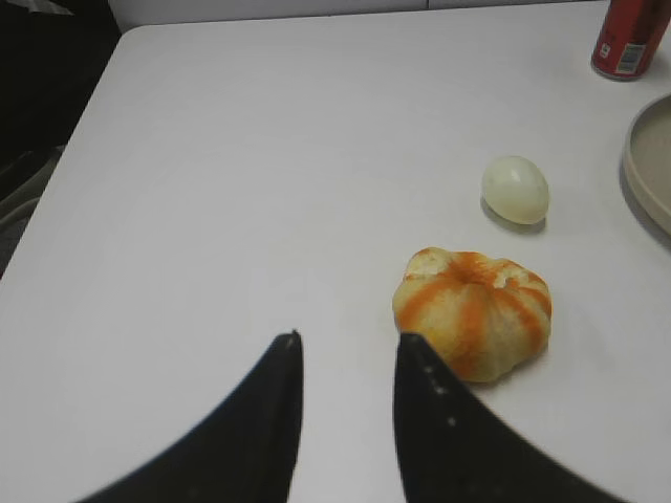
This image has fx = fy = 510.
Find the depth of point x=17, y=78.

~793 mm.

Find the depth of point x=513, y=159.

~383 mm.

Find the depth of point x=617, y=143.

~451 mm.

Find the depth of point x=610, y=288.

~359 mm.

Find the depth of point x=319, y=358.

~343 mm.

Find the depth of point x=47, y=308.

~388 mm.

